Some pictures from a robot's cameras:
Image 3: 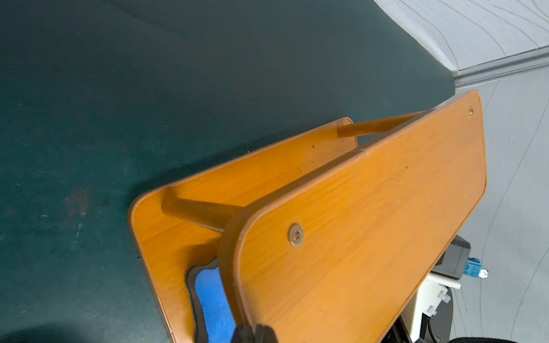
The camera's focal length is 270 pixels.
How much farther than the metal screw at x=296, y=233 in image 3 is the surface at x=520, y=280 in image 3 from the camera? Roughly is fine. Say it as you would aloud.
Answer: Forty-seven centimetres.
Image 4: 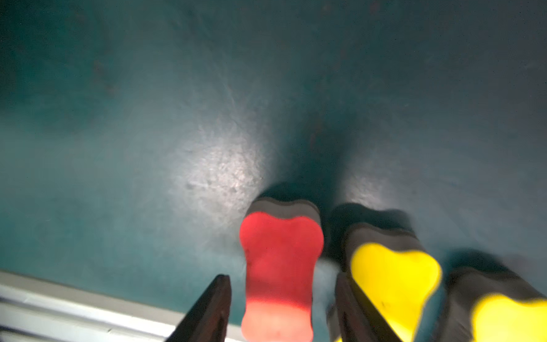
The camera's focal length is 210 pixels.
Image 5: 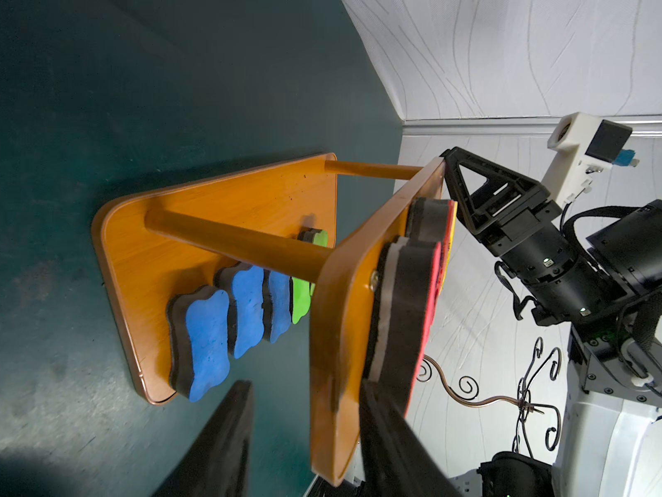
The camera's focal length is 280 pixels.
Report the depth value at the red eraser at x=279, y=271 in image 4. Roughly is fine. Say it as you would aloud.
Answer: Ten centimetres.
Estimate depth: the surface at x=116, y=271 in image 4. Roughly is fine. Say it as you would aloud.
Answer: Thirteen centimetres.
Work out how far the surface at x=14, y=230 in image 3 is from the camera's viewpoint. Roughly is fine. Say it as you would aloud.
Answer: Fifteen centimetres.
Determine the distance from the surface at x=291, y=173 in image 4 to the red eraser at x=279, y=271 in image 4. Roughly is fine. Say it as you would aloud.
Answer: Four centimetres.
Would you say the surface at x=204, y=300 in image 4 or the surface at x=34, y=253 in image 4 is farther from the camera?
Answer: The surface at x=34, y=253 in image 4.
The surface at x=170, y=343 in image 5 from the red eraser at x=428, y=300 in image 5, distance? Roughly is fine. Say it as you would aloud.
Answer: Seventeen centimetres.
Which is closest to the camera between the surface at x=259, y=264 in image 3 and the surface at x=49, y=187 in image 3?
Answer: The surface at x=259, y=264 in image 3.
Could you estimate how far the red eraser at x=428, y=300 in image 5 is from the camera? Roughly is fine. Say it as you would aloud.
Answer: Ten centimetres.
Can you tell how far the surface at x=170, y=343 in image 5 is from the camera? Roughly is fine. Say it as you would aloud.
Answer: Eighteen centimetres.
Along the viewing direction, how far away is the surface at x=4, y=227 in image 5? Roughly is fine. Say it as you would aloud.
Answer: Eleven centimetres.
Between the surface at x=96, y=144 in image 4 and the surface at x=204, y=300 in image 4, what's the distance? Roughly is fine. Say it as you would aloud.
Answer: Ten centimetres.
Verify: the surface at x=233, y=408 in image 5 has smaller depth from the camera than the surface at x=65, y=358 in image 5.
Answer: Yes.
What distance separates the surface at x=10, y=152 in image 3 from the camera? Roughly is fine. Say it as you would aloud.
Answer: Fifteen centimetres.
